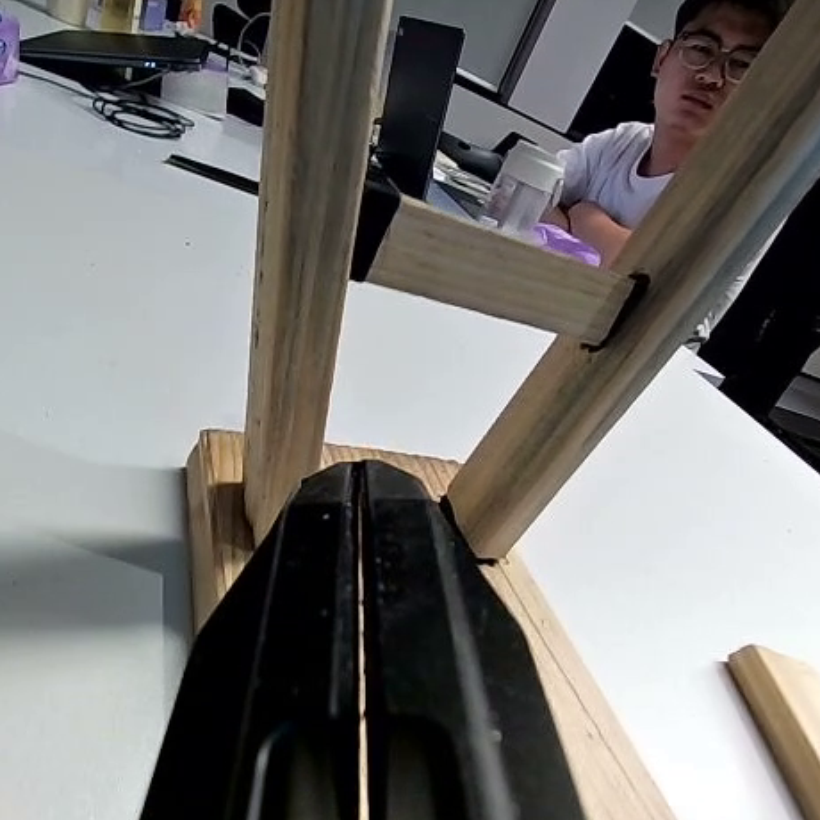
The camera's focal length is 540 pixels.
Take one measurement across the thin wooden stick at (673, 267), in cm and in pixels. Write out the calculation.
Physical size ≈ 3.4 cm
Opposite edges: (633, 238), (716, 298)
Size in pixels = √((716 - 633)² + (298 - 238)²) = 102 px
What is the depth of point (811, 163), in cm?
16.2
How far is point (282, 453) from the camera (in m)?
0.16
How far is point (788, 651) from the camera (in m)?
0.31
